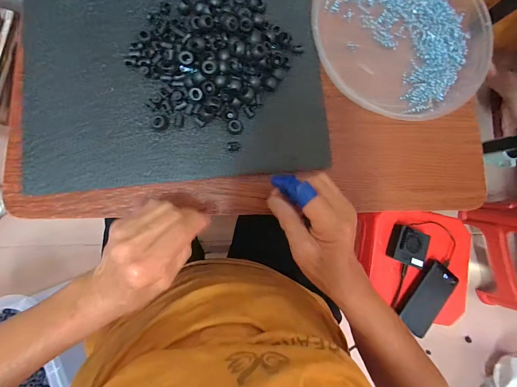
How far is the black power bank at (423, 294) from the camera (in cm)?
57.8
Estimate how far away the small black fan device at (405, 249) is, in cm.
58.5
